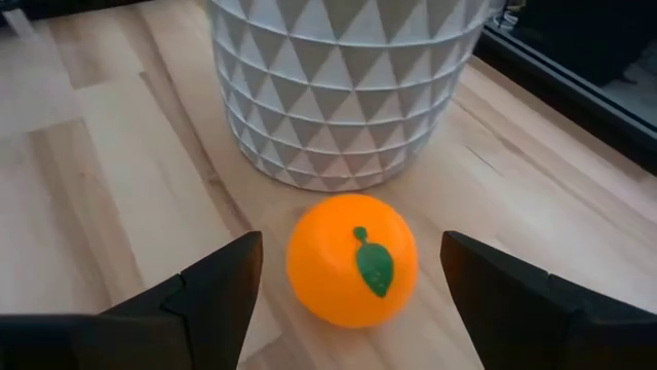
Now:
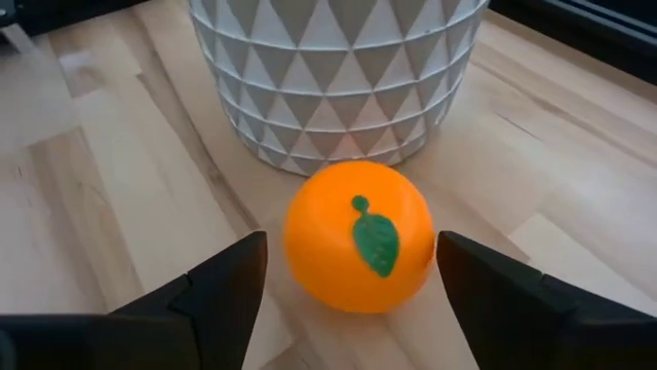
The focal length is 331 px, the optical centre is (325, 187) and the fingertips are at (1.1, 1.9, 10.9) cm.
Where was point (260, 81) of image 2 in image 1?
[271, 105]
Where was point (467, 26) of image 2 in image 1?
[449, 78]
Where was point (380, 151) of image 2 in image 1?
[365, 173]
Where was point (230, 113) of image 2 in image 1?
[235, 125]
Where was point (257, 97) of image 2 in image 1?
[266, 117]
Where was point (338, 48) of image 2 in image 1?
[343, 88]
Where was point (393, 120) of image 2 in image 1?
[380, 149]
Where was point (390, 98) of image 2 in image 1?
[380, 130]
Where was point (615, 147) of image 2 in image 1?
[561, 187]
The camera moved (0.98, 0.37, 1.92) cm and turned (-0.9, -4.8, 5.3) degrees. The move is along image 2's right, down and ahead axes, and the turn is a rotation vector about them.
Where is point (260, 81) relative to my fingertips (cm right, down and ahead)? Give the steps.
Same point in image 1: (271, 105)
Lens distortion: small
Corrected for the turn = (271, 105) rotated by (0.9, 4.8, -5.3) degrees = (291, 104)
Parallax in x = 291 − 260 = 31 px
Pixels from centre = 291 − 325 = -34 px
Depth = (focal length × move right − pixels from centre × move ahead) ÷ parallax = (331 × 0.98 − (-34) × 1.92) ÷ 31 = (324.38 − (-65.28)) ÷ 31 = 389.66 ÷ 31 = 12.6 cm
Right of the camera = (x − centre x) × depth ÷ focal length = (260 − 325) × 12.6 ÷ 331 = -2.5 cm
Down from the camera = (y − centre y) × depth ÷ focal length = (81 − 187) × 12.6 ÷ 331 = -4.0 cm
From the fingertips = (right, down, depth) − fingertips = (-2.5, -4.0, 12.6) − (1.1, 1.9, 10.9) = (-3.6, -5.9, 1.7) cm
Between the fingers? no
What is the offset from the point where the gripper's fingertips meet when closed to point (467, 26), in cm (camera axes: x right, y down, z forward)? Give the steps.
Same point in image 1: (449, 78)
Lens distortion: small
Corrected for the turn = (449, 78) rotated by (0.9, 4.8, -5.3) degrees = (471, 56)
Parallax in y = 56 − 26 = 30 px
Pixels from centre = 56 − 187 = -131 px
Depth = (focal length × move down − pixels from centre × move ahead) ÷ parallax = (331 × 0.37 − (-131) × 1.92) ÷ 30 = (122.47 − (-251.52)) ÷ 30 = 373.99 ÷ 30 = 12.5 cm
Right of the camera = (x − centre x) × depth ÷ focal length = (467 − 325) × 12.5 ÷ 331 = 5.4 cm
Down from the camera = (y − centre y) × depth ÷ focal length = (26 − 187) × 12.5 ÷ 331 = -6.1 cm
From the fingertips = (right, down, depth) − fingertips = (5.4, -6.1, 12.5) − (1.1, 1.9, 10.9) = (4.3, -8.0, 1.6) cm
Between the fingers? no
